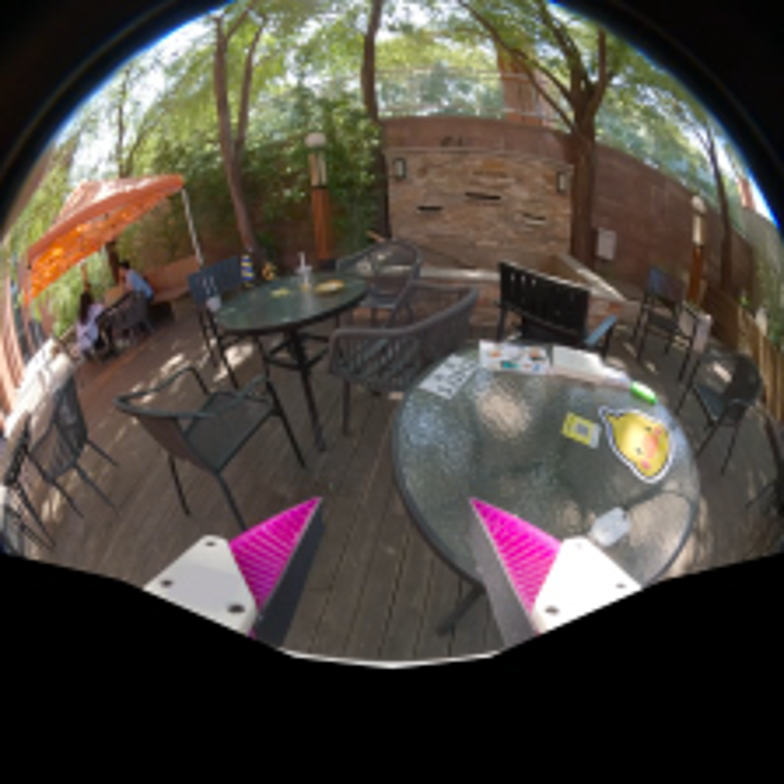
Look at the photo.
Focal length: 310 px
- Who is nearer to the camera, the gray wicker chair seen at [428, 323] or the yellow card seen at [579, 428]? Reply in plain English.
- The yellow card, I think.
